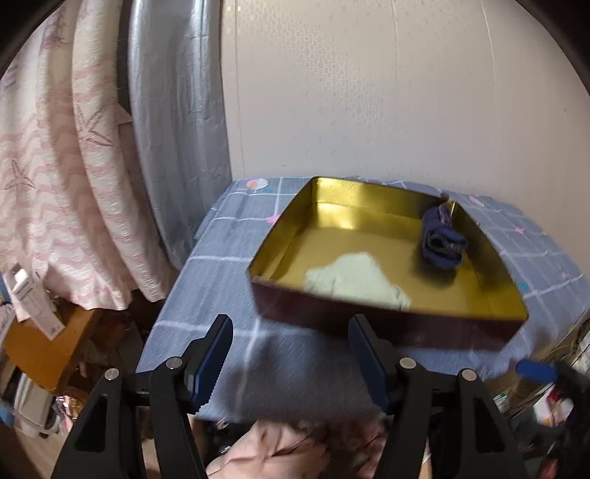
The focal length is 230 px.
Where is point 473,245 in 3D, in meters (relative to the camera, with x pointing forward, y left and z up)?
(0.258, -0.275, 0.017)

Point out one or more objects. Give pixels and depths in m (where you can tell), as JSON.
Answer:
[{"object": "pale green garment", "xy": [354, 280]}, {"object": "tin box", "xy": [424, 328], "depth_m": 0.149}]

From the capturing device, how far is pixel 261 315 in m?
0.202

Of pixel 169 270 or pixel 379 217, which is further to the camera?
pixel 169 270

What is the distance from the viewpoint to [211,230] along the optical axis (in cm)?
33.4

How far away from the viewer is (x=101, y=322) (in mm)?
569

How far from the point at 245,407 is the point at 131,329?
0.738 meters

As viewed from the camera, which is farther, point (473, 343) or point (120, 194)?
point (120, 194)

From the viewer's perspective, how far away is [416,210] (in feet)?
1.194

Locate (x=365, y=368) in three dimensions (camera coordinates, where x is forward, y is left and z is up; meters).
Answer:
(0.088, -0.033, -0.050)

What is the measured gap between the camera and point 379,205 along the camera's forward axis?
387 mm

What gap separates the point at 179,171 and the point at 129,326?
22.02 inches

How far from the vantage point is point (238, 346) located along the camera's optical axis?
17.9 cm

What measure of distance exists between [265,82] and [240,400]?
0.589 metres

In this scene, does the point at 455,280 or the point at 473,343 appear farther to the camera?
the point at 455,280

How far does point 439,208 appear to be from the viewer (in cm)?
30.2

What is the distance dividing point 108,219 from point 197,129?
303 millimetres

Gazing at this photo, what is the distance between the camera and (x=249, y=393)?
14.3 cm
